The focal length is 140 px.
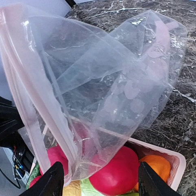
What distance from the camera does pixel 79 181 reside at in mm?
253

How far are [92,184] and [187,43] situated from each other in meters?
0.387

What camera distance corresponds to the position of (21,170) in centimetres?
41.6

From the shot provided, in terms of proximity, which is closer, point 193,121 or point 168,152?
point 168,152

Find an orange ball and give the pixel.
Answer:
[157, 168]

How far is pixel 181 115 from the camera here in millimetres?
258

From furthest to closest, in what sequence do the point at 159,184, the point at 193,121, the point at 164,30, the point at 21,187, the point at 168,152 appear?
the point at 21,187
the point at 164,30
the point at 193,121
the point at 168,152
the point at 159,184

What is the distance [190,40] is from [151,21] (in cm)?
14.3

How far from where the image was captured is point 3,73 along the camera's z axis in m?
0.546

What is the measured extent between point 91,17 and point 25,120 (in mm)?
558

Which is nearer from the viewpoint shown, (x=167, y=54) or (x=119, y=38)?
(x=167, y=54)

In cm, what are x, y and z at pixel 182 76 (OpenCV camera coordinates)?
(19.8, -4.9, 28.4)

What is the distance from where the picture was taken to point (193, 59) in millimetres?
281

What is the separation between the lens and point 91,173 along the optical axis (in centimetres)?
17.2

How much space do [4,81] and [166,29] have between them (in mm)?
690

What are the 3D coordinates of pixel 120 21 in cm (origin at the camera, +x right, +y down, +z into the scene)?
(7.9, -26.9, 44.0)

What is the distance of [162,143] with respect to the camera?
0.258 meters

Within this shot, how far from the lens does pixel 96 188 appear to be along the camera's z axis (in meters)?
0.174
